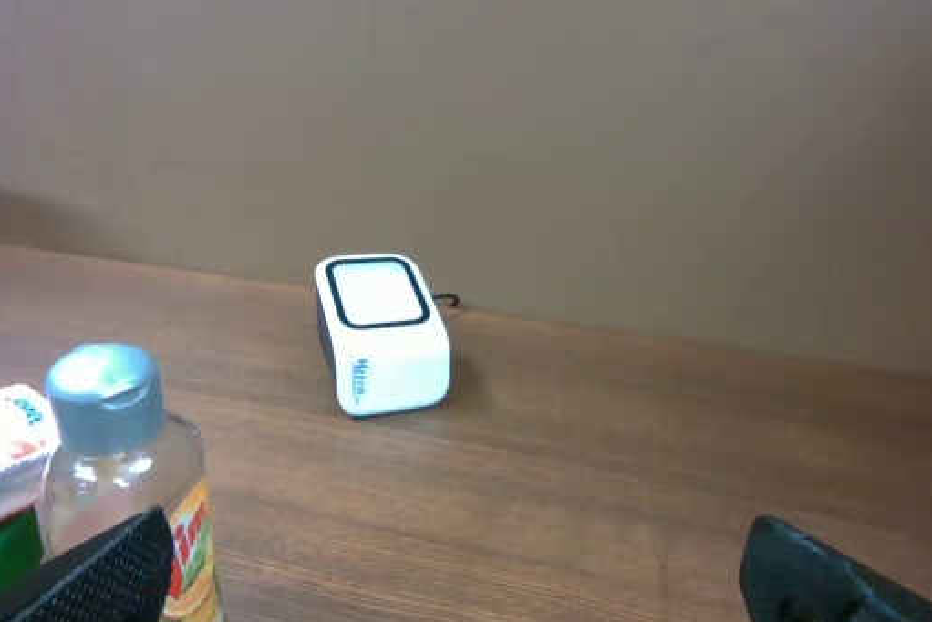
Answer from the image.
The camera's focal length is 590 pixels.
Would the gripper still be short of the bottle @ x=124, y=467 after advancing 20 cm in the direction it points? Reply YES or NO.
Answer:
NO
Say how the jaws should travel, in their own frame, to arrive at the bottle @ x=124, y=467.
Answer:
left by 0.105 m, down by 0.046 m, forward by 0.077 m
